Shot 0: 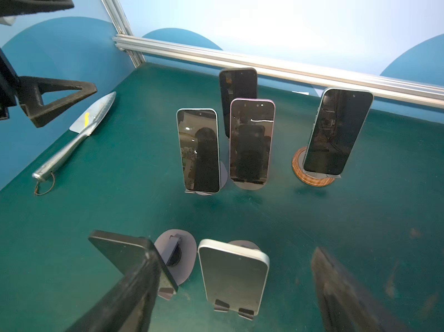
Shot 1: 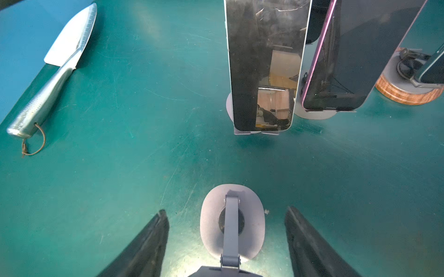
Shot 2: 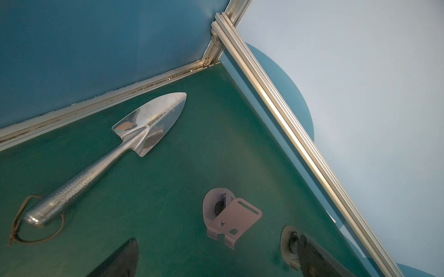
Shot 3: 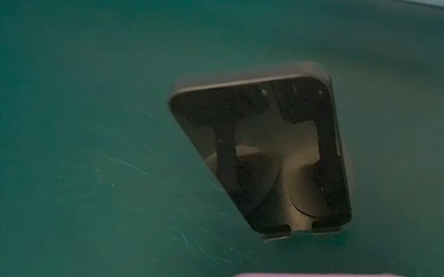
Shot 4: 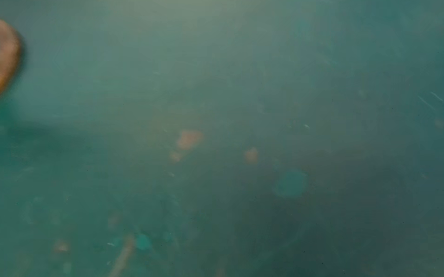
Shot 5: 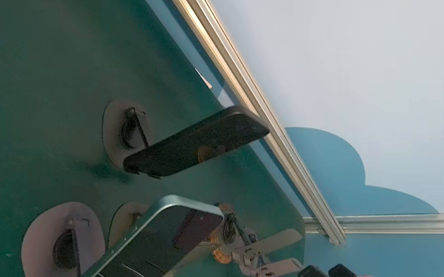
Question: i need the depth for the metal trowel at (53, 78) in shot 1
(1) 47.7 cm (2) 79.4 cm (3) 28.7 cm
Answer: 3

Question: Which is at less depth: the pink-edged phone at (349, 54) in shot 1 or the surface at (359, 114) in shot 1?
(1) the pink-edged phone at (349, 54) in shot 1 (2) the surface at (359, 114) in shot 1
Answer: 1

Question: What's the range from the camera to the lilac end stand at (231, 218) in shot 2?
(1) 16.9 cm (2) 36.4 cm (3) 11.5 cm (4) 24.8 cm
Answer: 4

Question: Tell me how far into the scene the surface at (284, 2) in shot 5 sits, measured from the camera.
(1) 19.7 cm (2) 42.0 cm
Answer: 2

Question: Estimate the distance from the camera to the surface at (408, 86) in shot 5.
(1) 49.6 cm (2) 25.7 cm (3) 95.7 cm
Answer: 1

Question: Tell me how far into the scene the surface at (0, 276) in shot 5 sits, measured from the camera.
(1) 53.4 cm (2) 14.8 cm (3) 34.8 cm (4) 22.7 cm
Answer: 4

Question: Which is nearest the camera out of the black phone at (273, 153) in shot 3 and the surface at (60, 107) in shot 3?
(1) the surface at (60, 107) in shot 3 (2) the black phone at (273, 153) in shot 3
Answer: 2

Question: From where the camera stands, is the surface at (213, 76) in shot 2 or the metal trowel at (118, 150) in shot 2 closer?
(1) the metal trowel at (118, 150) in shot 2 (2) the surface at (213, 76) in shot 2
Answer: 1

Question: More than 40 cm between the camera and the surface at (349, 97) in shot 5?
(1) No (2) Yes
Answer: 2

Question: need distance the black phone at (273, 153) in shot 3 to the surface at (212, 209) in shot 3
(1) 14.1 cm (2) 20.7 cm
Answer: 1

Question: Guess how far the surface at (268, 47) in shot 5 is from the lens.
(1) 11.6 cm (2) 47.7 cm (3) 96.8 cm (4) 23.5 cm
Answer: 2

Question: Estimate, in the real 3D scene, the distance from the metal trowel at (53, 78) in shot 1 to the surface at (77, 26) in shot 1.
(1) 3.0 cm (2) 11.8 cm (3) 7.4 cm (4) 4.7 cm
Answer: 2

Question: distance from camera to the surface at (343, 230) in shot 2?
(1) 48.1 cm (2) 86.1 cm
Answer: 1

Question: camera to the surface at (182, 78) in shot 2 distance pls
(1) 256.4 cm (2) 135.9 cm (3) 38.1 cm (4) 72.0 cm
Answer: 3

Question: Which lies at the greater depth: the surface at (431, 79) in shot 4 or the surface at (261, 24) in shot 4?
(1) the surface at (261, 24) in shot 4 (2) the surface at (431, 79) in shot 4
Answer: 1

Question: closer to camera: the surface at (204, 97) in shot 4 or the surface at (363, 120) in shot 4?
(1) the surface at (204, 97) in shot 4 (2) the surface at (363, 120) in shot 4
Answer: 2

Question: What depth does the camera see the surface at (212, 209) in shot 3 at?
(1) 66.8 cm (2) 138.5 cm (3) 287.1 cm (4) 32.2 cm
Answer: 4

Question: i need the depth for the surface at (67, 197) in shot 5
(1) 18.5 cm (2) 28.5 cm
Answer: 2

